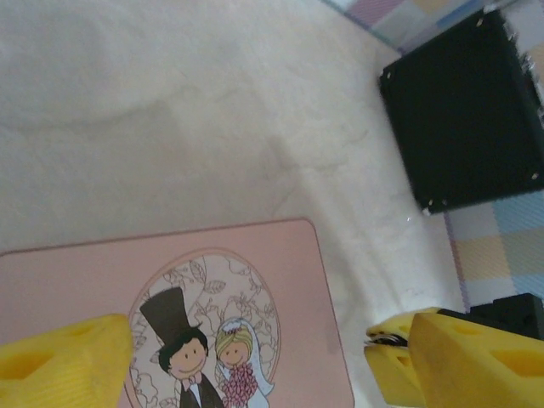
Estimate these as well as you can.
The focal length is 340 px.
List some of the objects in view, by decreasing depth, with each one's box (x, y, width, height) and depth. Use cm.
1. black box: [379, 10, 165, 203], 54.7 cm
2. pink placemat: [0, 219, 354, 189], 25.0 cm

